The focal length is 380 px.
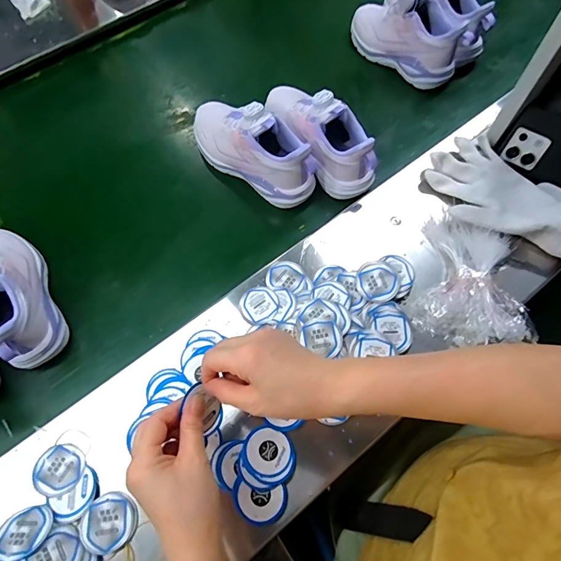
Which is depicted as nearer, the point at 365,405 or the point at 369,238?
the point at 365,405

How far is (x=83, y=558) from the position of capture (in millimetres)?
358

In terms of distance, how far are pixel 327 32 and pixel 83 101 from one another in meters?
0.647

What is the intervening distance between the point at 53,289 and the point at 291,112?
0.406 m

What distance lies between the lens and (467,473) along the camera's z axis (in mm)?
328

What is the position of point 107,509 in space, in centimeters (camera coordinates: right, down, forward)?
(-17.1, 22.7, 38.1)

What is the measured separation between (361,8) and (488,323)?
592 millimetres

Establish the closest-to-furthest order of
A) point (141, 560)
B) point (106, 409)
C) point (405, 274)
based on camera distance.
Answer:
point (141, 560) < point (106, 409) < point (405, 274)

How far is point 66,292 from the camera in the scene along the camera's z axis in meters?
0.508

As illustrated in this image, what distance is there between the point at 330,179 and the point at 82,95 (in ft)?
1.582

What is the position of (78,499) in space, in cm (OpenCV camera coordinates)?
(-20.1, 21.9, 38.3)

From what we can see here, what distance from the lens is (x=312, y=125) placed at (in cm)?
50.5

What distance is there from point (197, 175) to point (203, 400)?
13.85 inches

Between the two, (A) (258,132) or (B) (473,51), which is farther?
(B) (473,51)

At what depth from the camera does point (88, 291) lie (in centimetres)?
50.8

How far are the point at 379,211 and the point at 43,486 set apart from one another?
0.524 meters

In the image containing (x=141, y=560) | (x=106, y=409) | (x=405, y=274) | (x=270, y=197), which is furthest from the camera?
(x=270, y=197)

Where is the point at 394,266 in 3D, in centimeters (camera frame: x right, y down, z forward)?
(14.0, -1.7, 47.1)

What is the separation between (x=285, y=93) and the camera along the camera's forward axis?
0.603m

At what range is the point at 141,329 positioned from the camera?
1.601ft

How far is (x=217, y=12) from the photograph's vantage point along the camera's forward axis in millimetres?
811

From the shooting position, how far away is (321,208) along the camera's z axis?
1.893ft

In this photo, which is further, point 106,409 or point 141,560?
point 106,409
